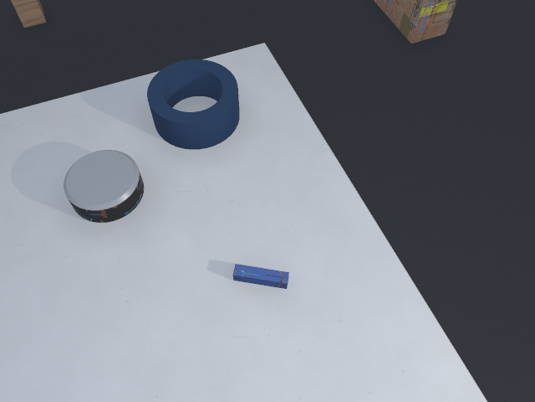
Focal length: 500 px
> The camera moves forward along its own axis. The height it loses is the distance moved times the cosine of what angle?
34 deg
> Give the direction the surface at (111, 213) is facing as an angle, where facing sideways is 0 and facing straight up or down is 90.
0 deg
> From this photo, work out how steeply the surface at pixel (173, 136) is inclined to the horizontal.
90 deg
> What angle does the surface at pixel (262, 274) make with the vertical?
89 deg
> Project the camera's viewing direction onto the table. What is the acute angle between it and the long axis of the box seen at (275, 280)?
80 deg
